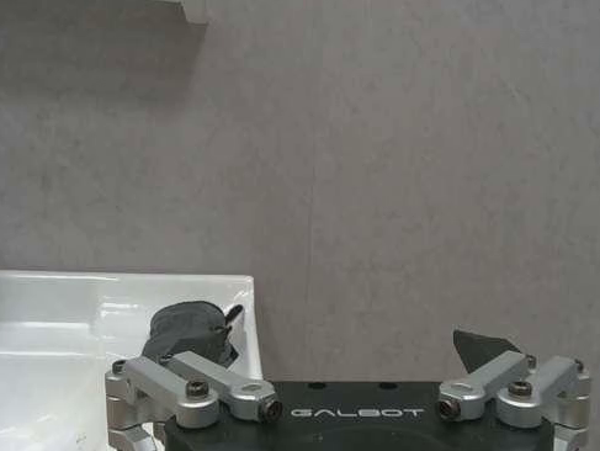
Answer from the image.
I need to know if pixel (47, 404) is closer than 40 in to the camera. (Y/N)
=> Y
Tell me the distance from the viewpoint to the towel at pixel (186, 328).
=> Roughly 22.3 in from the viewpoint.
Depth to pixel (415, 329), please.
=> Pixel (415, 329) sits about 31.5 in away.
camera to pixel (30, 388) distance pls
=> Approximately 23.0 in.
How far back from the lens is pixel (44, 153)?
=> 26.8 in.
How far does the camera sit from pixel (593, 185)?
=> Close to 31.9 in.
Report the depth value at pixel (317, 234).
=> The camera is 29.8 in from pixel (317, 234).
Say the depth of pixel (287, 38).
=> That's 27.9 in.
